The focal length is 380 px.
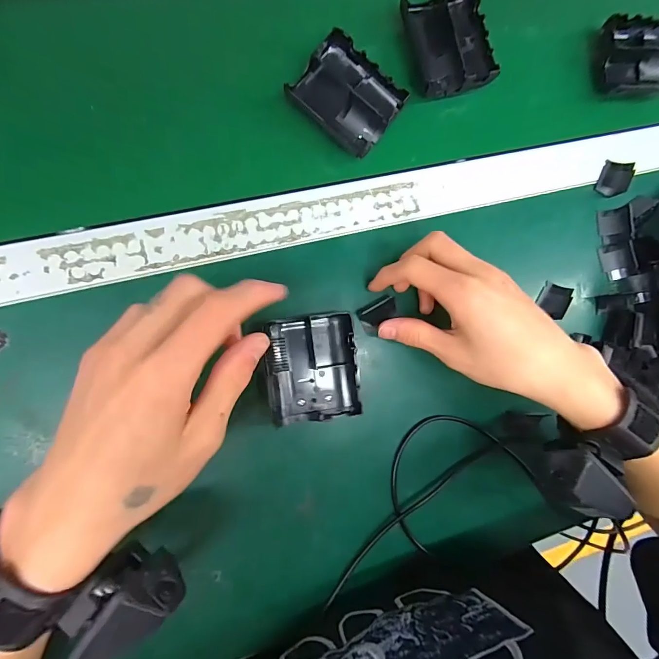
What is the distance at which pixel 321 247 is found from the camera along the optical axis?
1.011 feet

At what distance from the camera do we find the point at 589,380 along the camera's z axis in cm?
24.7

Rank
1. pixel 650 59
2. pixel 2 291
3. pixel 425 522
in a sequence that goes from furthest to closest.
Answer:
1. pixel 650 59
2. pixel 425 522
3. pixel 2 291

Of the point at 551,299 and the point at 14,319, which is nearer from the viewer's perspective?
the point at 14,319

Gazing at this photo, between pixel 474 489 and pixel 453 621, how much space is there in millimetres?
111

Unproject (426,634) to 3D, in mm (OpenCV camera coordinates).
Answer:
(58, 184, 226)

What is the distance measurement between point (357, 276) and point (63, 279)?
21.9cm

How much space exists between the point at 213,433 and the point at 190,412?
0.052ft

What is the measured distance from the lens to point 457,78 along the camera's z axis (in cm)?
31.1

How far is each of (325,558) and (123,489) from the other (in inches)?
7.70

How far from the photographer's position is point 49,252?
0.887 ft

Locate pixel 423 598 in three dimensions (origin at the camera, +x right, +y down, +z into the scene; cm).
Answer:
(6.7, 19.4, 27.1)

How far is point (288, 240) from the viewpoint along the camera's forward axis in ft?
0.993

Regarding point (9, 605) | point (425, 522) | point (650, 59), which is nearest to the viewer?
point (9, 605)

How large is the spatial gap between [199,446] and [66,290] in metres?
0.174

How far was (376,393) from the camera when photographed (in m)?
0.316

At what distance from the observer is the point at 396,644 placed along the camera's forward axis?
0.227 metres

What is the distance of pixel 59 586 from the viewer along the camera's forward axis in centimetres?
17.3

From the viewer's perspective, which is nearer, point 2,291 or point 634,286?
point 2,291

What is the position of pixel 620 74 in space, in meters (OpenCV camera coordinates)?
(0.283, -0.248, 0.366)

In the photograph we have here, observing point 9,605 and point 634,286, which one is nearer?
point 9,605

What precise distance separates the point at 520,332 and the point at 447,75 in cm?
22.9

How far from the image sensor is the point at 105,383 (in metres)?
0.170
